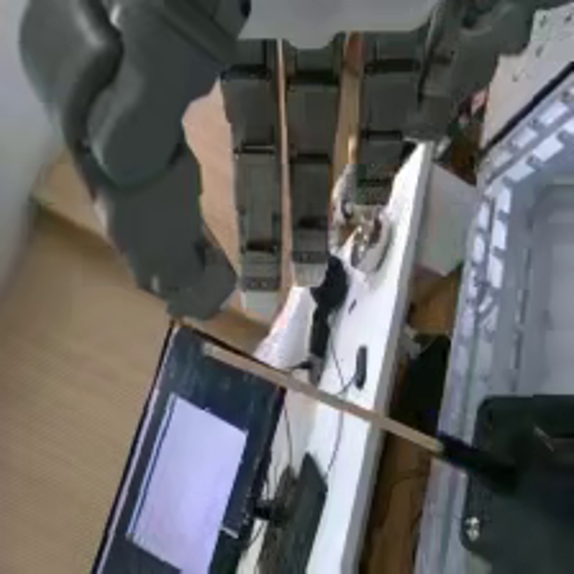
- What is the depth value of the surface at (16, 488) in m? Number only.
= 2.19
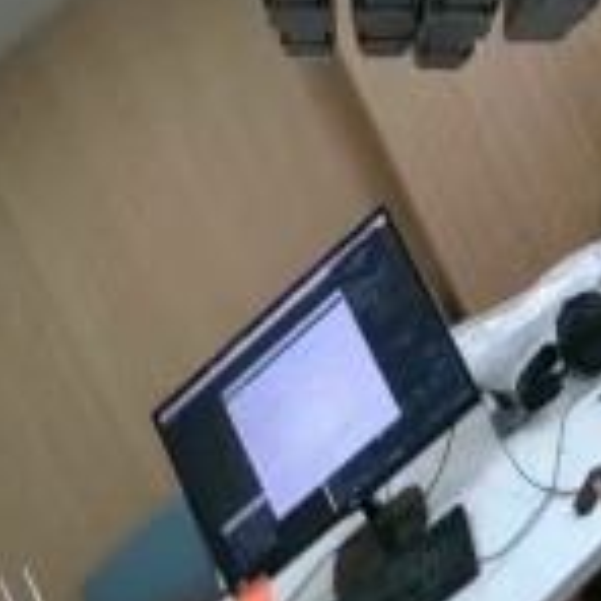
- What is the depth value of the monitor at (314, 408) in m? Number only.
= 1.04
